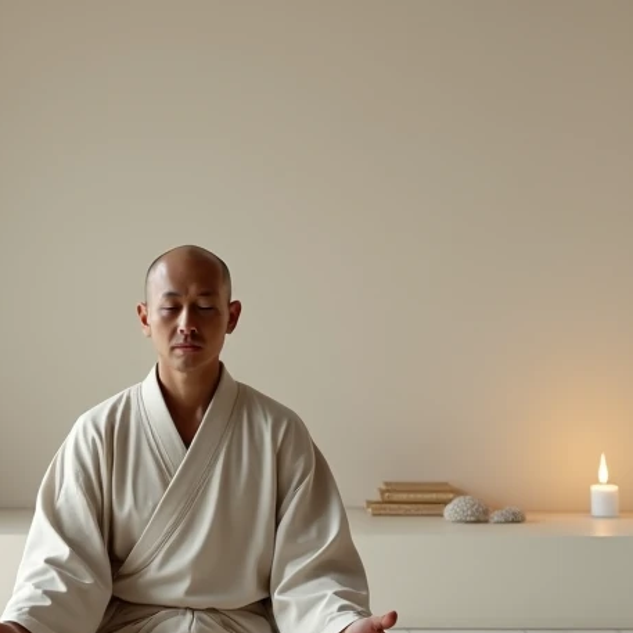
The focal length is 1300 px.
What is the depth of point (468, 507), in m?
4.273
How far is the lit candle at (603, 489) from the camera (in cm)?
436.3
